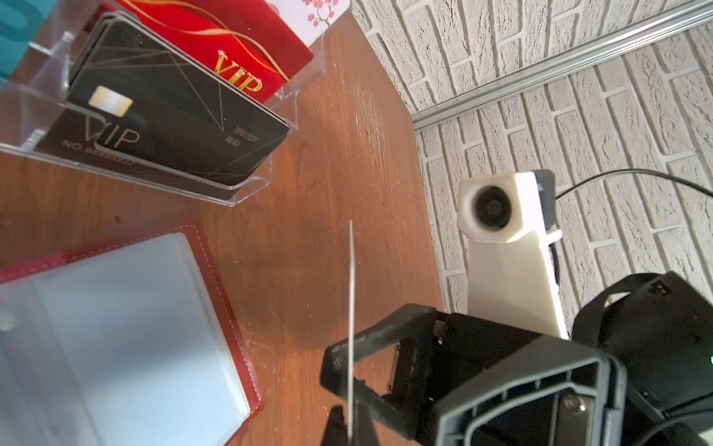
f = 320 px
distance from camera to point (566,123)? 27.2 inches
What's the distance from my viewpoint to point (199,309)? 5.9 inches
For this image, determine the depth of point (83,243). 4.8 inches
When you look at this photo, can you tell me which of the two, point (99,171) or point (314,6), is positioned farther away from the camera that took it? point (314,6)
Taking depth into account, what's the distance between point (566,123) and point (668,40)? 8.3 inches
